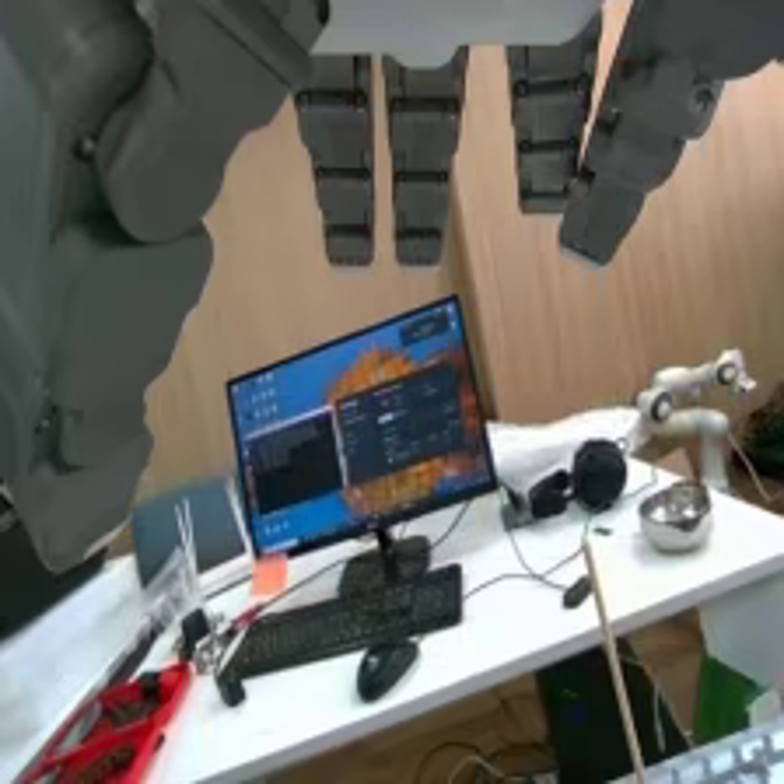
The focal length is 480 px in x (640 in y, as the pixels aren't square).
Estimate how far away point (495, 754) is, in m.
1.546
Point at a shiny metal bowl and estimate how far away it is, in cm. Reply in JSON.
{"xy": [680, 519], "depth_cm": 74.3}
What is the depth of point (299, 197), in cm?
267.3
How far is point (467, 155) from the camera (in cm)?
252.5
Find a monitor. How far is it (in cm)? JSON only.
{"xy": [383, 425], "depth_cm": 103.0}
